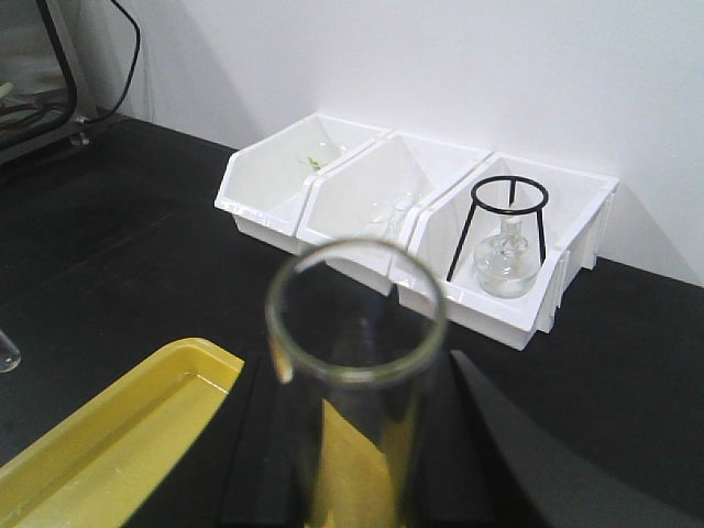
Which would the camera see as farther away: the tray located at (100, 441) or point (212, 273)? point (212, 273)
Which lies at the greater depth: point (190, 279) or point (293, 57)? point (293, 57)
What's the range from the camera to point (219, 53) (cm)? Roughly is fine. roughly 98cm
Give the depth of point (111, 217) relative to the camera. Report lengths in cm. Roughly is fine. roughly 89cm
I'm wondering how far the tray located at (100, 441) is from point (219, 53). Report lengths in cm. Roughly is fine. roughly 69cm
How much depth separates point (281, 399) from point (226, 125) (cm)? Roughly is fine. roughly 97cm
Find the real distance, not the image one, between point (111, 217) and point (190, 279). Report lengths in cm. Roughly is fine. roughly 25cm
